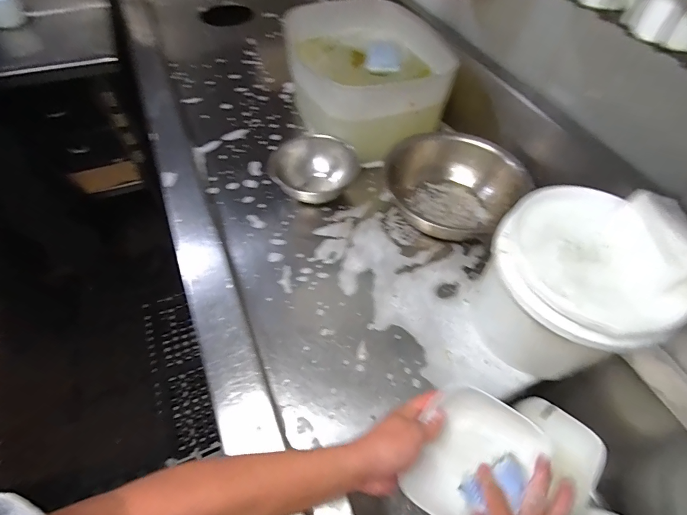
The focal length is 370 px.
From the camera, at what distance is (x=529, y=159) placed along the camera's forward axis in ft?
2.425

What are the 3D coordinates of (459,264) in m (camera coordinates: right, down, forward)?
(0.212, 0.012, 0.673)

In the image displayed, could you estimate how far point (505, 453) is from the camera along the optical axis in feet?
1.494

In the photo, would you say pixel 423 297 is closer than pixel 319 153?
Yes

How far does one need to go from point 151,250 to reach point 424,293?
132.3cm

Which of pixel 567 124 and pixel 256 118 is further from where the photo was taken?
pixel 256 118

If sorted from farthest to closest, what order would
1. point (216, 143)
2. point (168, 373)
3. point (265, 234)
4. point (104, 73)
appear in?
point (168, 373) → point (104, 73) → point (216, 143) → point (265, 234)

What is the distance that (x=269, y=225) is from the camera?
2.355 feet

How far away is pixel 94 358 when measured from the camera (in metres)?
1.374

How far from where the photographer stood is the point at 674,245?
435mm

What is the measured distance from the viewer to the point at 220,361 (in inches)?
21.10

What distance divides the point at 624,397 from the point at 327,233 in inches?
23.29

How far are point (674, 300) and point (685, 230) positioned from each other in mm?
86

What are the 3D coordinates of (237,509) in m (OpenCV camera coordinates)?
(-0.095, 0.226, 0.330)

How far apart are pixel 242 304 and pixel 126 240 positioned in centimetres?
116.2

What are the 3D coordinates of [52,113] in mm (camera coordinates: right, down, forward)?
(-848, -419, 1074)

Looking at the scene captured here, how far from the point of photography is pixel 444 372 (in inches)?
21.90

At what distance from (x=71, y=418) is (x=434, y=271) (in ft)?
4.315

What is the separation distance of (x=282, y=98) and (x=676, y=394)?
101.1 cm

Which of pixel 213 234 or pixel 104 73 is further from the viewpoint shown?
pixel 104 73

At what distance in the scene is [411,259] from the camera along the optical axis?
2.225ft

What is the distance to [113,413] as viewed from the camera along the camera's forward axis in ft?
4.105

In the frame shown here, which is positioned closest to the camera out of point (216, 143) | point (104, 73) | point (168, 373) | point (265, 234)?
point (265, 234)
